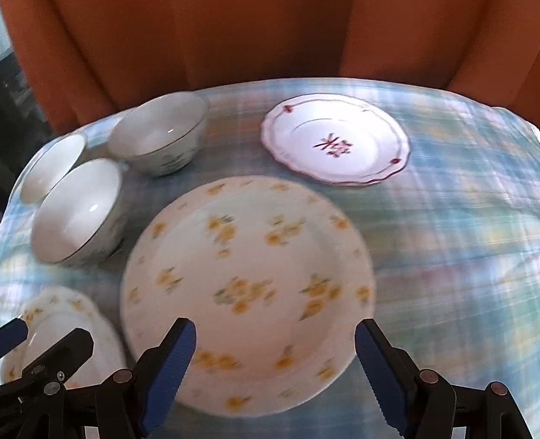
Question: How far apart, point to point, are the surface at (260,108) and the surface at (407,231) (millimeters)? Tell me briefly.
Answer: Around 270 mm.

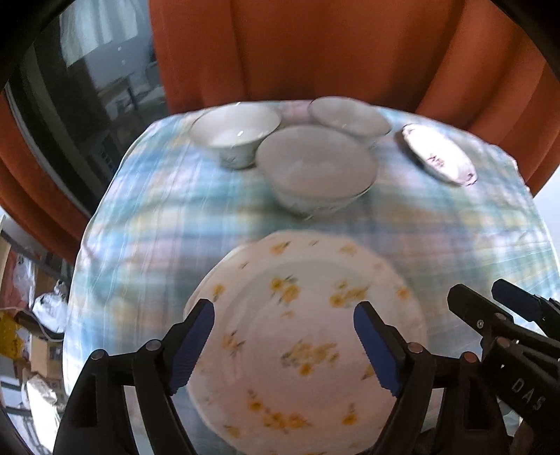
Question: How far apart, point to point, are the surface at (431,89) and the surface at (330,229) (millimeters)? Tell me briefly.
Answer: Around 461 mm.

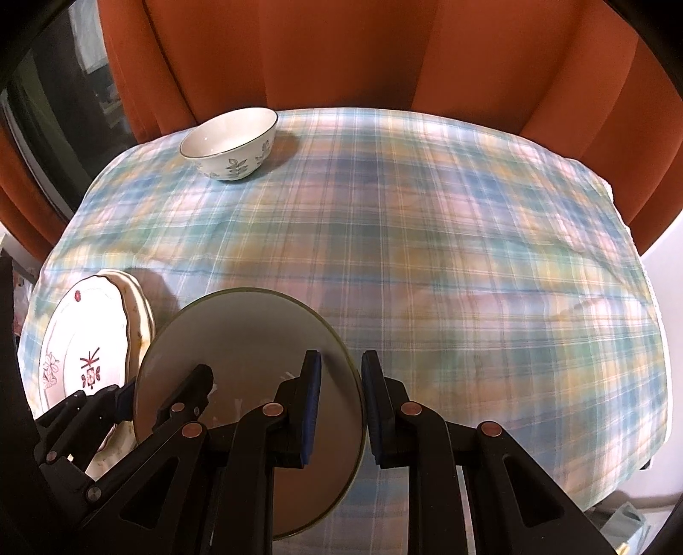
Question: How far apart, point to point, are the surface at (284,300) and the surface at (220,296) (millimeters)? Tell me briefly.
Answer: Around 36 mm.

